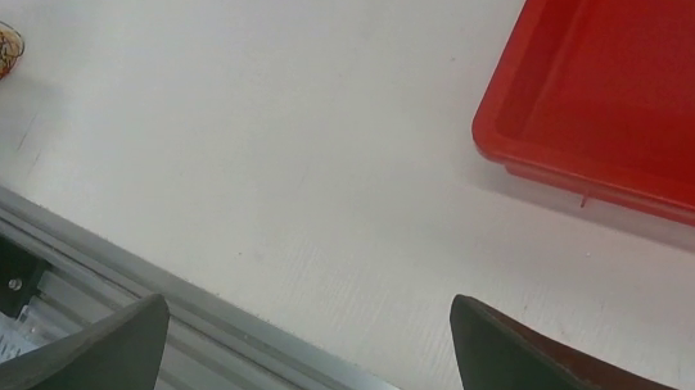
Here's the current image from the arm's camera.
The camera is separated from the red tray at (600, 104) by thirty-five centimetres.
Taken left-right from the claw, the red tray at (600, 104) is located twenty-one centimetres to the right.
